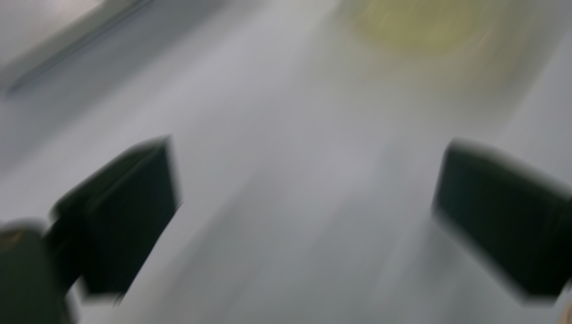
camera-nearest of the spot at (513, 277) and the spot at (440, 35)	The spot at (513, 277).
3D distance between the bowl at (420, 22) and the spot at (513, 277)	14 cm.
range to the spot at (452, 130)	13 cm.
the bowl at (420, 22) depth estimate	16 cm.
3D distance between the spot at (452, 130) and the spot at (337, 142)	5 cm.
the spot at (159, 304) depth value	11 cm.
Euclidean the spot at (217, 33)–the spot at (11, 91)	12 cm.
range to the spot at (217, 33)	17 cm.
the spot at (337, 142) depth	13 cm.
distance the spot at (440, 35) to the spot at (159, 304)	18 cm.
